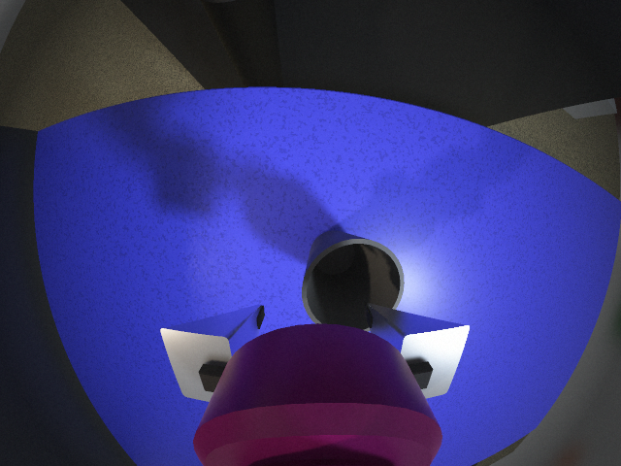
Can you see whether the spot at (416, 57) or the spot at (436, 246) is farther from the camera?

the spot at (416, 57)

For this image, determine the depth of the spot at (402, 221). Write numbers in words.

twenty-three centimetres

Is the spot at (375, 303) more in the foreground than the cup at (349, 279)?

yes

